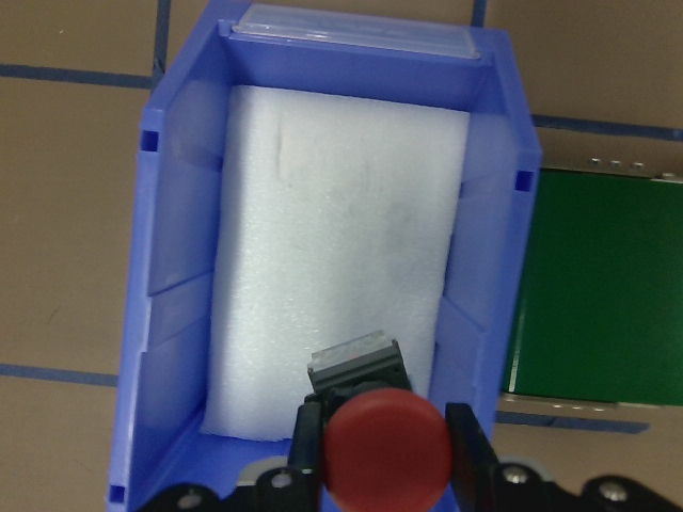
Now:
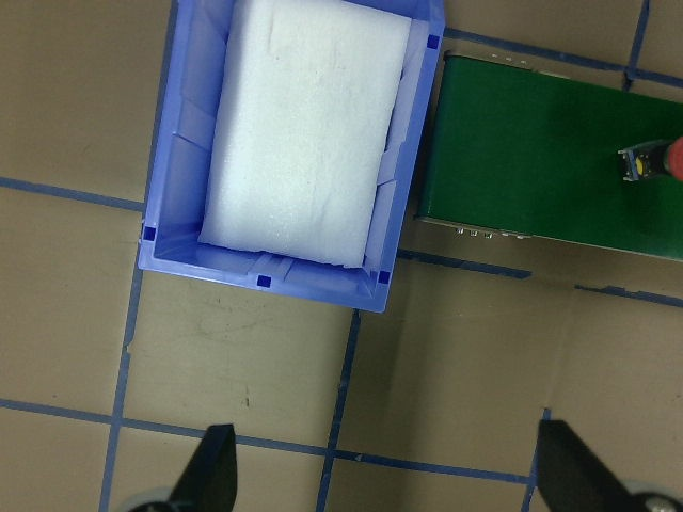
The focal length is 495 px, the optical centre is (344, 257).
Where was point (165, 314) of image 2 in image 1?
hidden
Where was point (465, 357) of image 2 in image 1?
out of view
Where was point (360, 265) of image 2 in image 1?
hidden
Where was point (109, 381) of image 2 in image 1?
out of view
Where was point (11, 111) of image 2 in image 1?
out of view
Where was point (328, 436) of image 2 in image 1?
out of view
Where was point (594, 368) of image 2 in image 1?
out of view
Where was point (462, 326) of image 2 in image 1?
hidden
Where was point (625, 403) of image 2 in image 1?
out of view
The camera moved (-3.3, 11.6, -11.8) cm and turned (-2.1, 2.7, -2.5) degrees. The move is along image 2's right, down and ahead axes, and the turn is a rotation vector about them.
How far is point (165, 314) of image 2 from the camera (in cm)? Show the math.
Match in image 1: hidden, so can't triangulate
Depth by eye ≈ 53.5 cm
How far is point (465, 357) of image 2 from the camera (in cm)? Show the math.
Match in image 1: out of view, so can't triangulate
Depth by eye ≈ 56.0 cm
